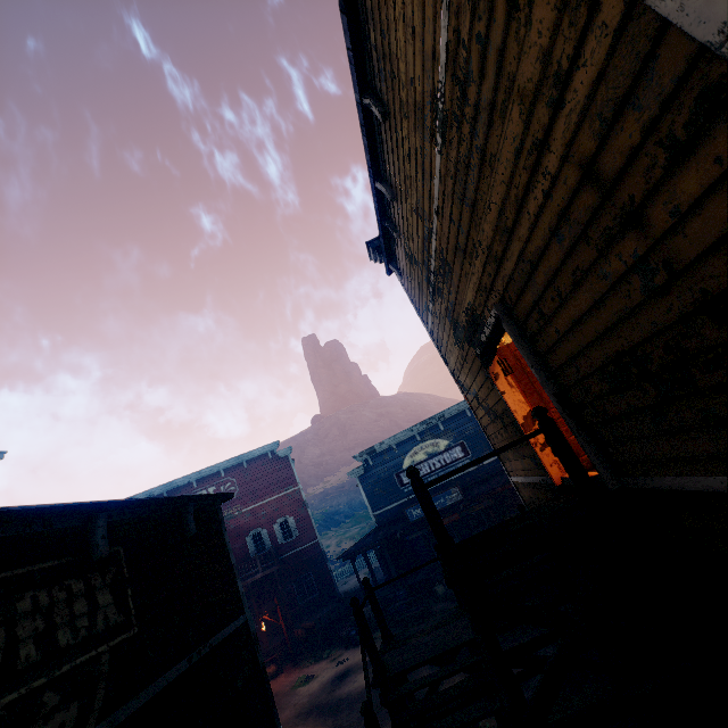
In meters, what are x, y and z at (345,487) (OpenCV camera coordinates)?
(-3.44, 22.63, 66.75)

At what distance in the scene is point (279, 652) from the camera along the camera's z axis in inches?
773

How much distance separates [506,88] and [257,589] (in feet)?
95.6

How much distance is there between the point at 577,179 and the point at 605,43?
73cm

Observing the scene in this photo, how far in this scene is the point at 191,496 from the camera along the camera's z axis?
239 inches

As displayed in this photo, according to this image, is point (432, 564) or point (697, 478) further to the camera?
point (432, 564)

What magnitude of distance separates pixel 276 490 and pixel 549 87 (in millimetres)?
28655

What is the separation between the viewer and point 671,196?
190 cm

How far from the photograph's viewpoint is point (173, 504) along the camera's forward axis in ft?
18.4

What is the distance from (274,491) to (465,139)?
2772 cm

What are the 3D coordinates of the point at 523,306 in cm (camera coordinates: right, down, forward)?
(175, -63, 398)

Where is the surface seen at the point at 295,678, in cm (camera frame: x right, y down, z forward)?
(-334, 1524, 1764)

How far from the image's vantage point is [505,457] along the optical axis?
7859mm

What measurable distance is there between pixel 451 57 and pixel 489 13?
2.31ft

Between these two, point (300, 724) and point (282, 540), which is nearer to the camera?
point (300, 724)

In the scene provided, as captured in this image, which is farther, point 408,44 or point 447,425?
point 447,425

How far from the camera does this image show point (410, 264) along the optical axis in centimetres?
817

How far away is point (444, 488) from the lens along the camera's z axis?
22.7 meters

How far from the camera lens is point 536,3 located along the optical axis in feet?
6.98

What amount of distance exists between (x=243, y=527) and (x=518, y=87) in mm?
28842

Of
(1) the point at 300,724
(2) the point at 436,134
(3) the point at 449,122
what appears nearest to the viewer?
(3) the point at 449,122

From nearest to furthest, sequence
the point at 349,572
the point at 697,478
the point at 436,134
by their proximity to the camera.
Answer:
the point at 697,478 < the point at 436,134 < the point at 349,572

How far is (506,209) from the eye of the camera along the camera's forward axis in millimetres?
3441
